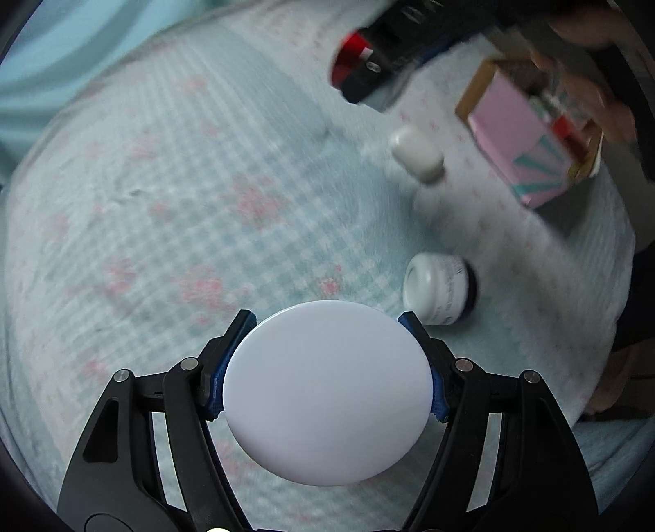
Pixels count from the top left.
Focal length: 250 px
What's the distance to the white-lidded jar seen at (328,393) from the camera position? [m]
~0.072 metres

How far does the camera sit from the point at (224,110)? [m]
~0.226 metres

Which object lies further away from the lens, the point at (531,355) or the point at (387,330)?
the point at (531,355)

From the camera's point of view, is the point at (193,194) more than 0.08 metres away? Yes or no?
yes

